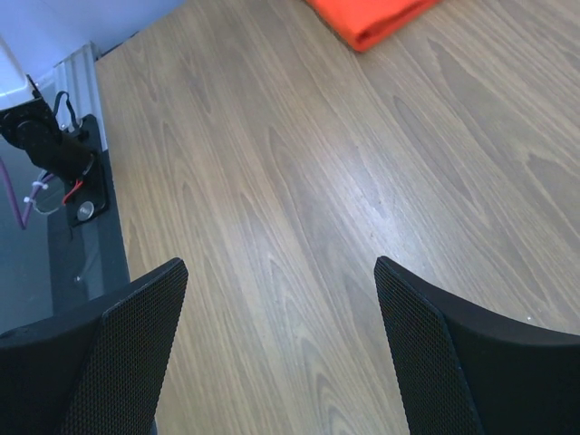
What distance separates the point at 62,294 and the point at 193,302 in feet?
0.682

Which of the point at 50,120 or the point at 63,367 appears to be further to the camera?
the point at 50,120

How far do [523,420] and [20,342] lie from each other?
0.296 feet

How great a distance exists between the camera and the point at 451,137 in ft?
1.241

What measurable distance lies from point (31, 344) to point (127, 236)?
0.451 m

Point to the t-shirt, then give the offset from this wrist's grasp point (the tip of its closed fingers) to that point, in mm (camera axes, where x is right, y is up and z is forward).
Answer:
(372,20), offset (103, 262, 283)

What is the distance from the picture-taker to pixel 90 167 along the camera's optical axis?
0.531 m

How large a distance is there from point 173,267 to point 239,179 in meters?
0.323

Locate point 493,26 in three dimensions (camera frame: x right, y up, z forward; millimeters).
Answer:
(232, 223, 407)

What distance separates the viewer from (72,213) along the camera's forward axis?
1.710ft

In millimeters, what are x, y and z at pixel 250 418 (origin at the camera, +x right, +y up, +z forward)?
(-40, -194, 348)

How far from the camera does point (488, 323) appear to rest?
78mm

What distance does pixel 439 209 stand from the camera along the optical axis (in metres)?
0.357

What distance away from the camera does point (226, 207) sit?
443 mm

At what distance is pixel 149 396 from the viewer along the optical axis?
0.365 ft

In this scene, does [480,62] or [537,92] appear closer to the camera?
[537,92]

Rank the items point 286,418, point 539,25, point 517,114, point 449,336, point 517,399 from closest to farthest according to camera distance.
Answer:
point 517,399 → point 449,336 → point 286,418 → point 517,114 → point 539,25

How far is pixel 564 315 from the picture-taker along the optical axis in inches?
11.56
